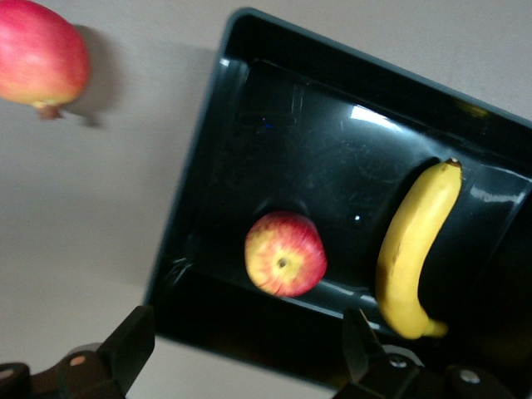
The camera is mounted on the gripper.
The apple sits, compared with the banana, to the left in the photo.
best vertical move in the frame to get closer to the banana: up
